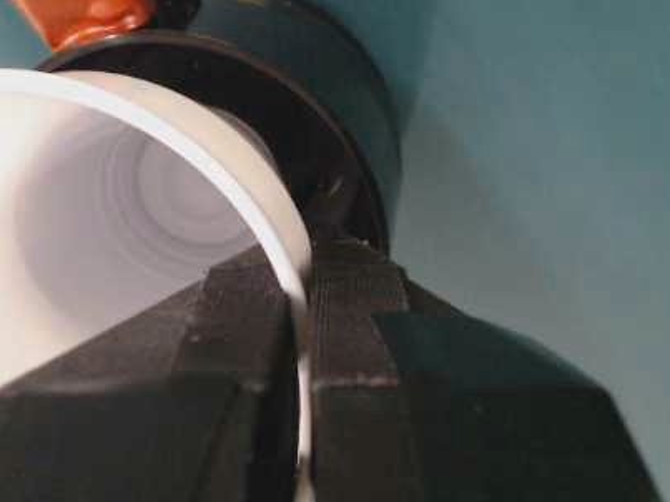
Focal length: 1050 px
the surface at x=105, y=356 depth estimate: 0.078 metres
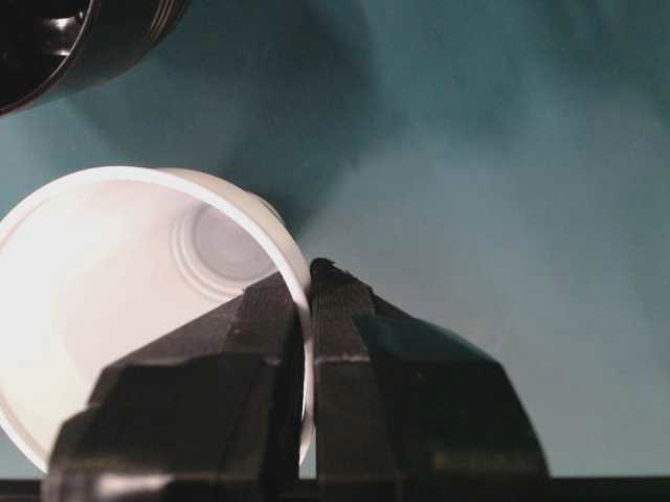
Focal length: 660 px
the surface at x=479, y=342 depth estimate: 0.213 metres
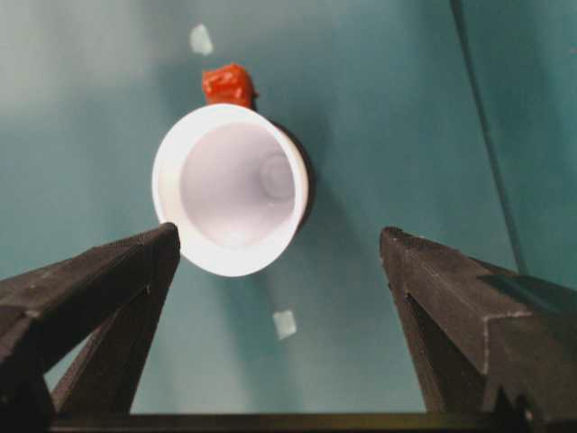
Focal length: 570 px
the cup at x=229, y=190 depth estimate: 0.328 metres
